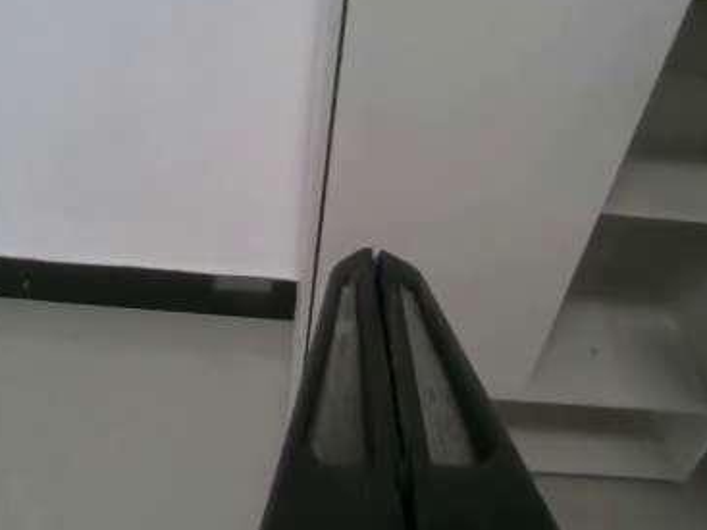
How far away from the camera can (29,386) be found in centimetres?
82.6

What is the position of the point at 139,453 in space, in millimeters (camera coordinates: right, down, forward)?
(-275, 241, 777)

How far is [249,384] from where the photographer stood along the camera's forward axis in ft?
2.90

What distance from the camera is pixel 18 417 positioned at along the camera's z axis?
2.586 ft

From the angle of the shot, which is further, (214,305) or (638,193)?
(214,305)

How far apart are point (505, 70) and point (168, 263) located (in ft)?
1.95

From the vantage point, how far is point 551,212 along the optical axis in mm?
613

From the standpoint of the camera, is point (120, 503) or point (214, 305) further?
point (214, 305)

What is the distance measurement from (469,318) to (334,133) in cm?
25.6

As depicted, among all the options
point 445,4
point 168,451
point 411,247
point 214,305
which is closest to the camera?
point 445,4

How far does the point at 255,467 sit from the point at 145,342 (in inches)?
10.34

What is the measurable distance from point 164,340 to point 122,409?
13.1cm

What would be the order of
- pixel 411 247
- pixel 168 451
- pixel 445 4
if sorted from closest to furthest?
pixel 445 4 → pixel 411 247 → pixel 168 451

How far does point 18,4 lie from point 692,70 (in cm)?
83.2

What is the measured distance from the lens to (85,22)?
0.76 metres

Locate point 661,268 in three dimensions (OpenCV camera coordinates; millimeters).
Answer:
(447, 6, 935)

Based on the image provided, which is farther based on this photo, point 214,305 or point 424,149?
point 214,305

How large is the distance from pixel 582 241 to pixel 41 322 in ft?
2.47

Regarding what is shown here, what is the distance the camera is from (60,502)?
2.328 ft

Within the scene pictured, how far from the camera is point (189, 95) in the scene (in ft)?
2.66

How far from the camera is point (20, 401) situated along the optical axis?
2.644ft

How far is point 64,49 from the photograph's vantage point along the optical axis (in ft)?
2.52

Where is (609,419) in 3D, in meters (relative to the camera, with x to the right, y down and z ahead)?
(0.373, 0.226, 0.923)
